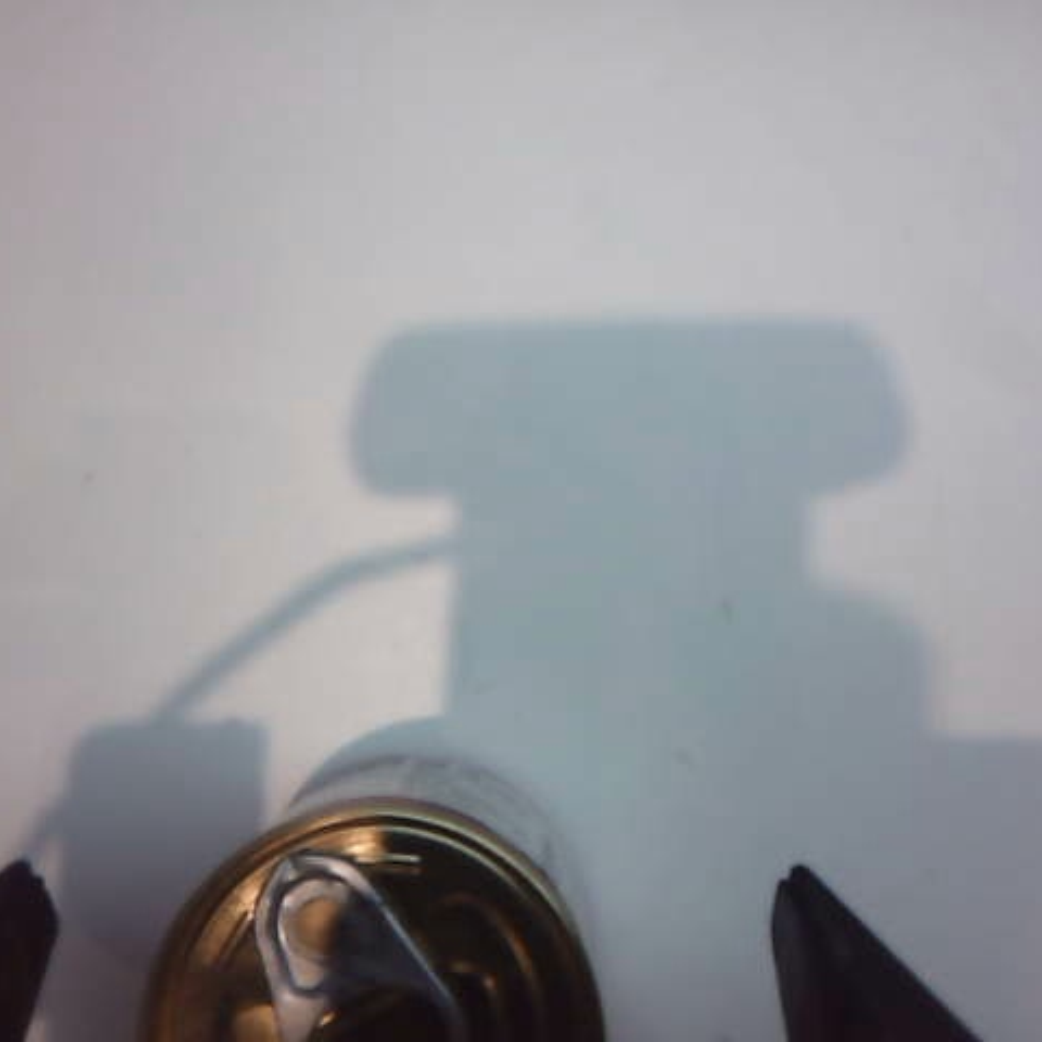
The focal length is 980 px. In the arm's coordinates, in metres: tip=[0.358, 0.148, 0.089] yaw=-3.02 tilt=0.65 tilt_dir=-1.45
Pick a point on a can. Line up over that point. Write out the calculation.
Can: pixel (402, 910)
Going straight down, the gripper lands at: (434, 853)
Offset right in the picture ≈ -0.003 m
Offset up in the picture ≈ -0.007 m
Picture right, in the arm's axes = (cos(yaw), sin(yaw)) = (cos(-3.02), sin(-3.02)) = (-0.993, -0.121)
Picture up, in the arm's axes = (-sin(yaw), cos(yaw)) = (0.121, -0.993)
Move = offset right * picture right + offset up * picture up = -0.003 * (-0.993, -0.121) + (-0.007) * (0.121, -0.993) = (0.002, 0.007) m
Goal = tip + move = (0.358, 0.148) + (0.002, 0.007) = (0.360, 0.155) m
Length of the move = sqrt(0.002^2 + 0.007^2) = 0.007 m
Lined up before moving (within 0.02 m)? 0.007 < 0.02, so yes
